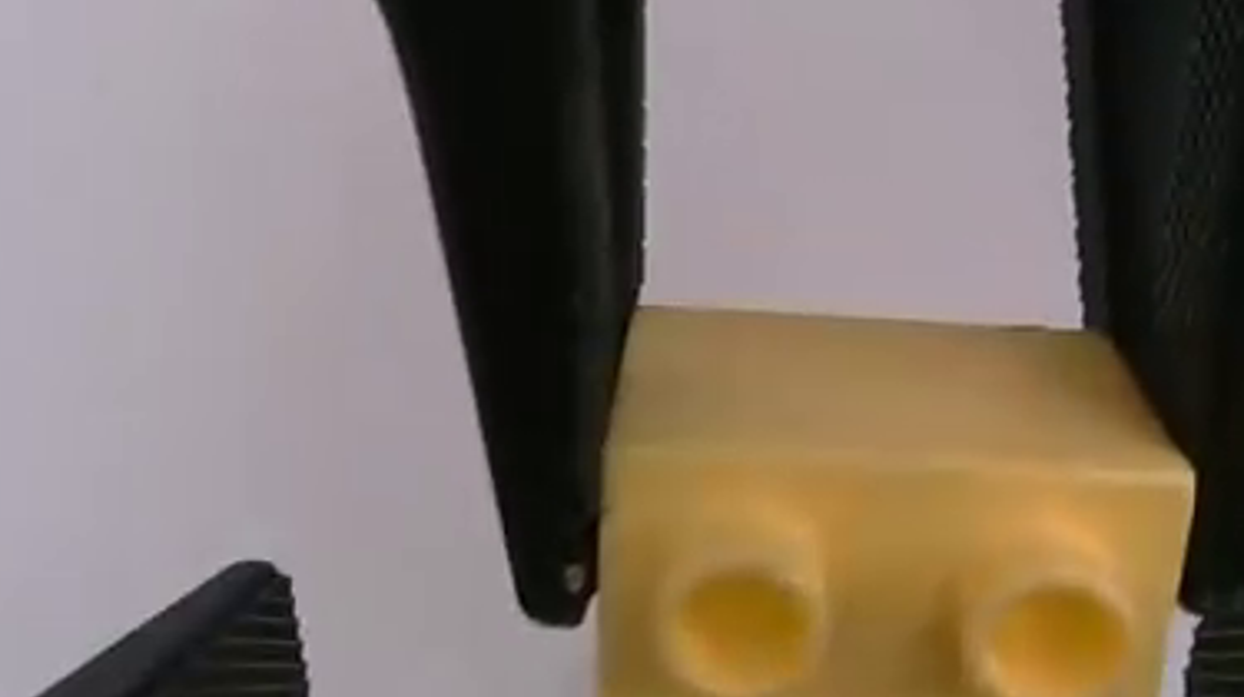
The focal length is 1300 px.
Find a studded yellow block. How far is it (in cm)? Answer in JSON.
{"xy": [890, 446], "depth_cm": 7.0}
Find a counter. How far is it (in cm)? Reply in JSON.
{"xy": [87, 151], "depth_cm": 35.3}
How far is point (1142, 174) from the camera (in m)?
0.088
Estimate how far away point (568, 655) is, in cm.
30.0
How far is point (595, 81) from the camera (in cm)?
6.5
